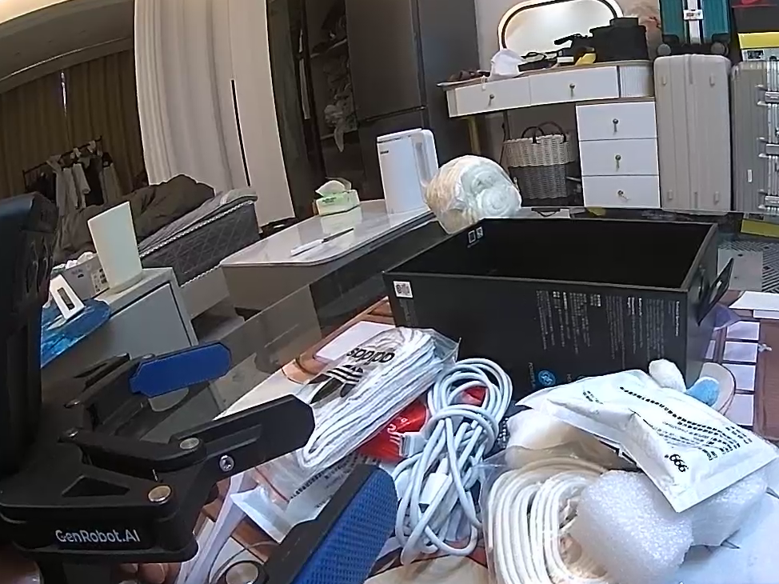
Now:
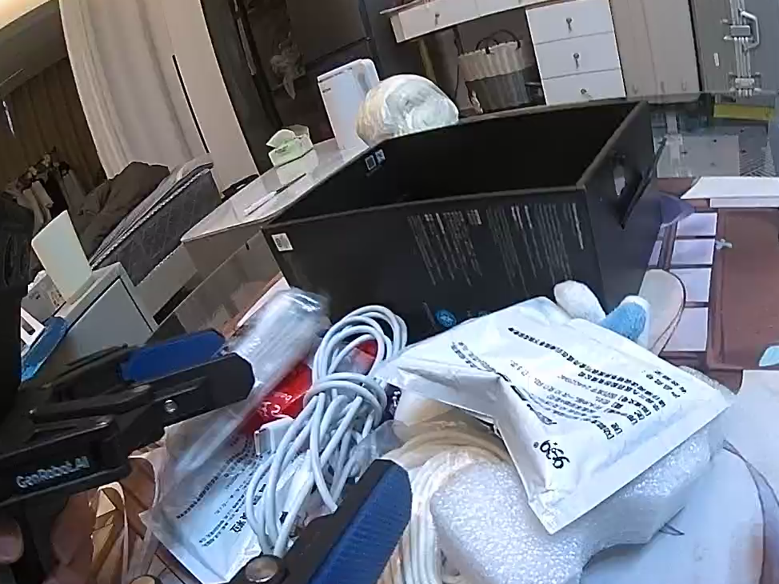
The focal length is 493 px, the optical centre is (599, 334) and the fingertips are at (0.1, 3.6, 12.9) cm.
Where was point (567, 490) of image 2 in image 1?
[687, 486]
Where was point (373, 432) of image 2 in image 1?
[486, 458]
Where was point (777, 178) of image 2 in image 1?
out of view
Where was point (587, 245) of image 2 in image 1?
[681, 334]
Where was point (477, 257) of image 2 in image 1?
[590, 331]
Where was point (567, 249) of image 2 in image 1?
[664, 335]
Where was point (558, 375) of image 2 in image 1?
[663, 421]
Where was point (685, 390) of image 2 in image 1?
[751, 440]
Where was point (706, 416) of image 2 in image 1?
[764, 459]
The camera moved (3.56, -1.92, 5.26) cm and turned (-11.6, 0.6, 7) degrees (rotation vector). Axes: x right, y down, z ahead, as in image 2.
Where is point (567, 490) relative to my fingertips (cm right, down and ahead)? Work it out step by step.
In image 1: (687, 486)
Lens distortion: small
With the camera's turn undone = (687, 486) rotated by (11.6, -0.6, -7) degrees = (690, 371)
Disparity in x = 690 − 567 = 123 px
Pixels from centre = 690 − 599 = 91 px
Depth = (focal length × move right − pixels from centre × move ahead) ÷ disparity = (493 × 3.56 − 91 × 5.26) ÷ 123 = (1755.08 − 478.66) ÷ 123 = 1276.42 ÷ 123 = 10.4 cm
Right of the camera = (x − centre x) × depth ÷ focal length = (567 − 599) × 10.4 ÷ 493 = -0.7 cm
Down from the camera = (y − centre y) × depth ÷ focal length = (490 − 334) × 10.4 ÷ 493 = 3.3 cm
Offset = (right, down, depth) − fingertips = (-0.7, 3.3, 10.4) − (0.1, 3.6, 12.9) = (-0.8, -0.3, -2.5) cm
Is that point where the fingertips would close? yes
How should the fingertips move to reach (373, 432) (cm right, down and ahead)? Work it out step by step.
In image 1: (486, 458)
Lens distortion: too large to triangulate
Estimated depth ≈ 16.7 cm
Right of the camera ≈ -8.5 cm
Down from the camera ≈ 3.6 cm
Offset = (right, down, depth) − fingertips = (-8.5, 3.6, 16.7) − (0.1, 3.6, 12.9) = (-8.6, 0.0, 3.8) cm
Is that point where the fingertips would close? no
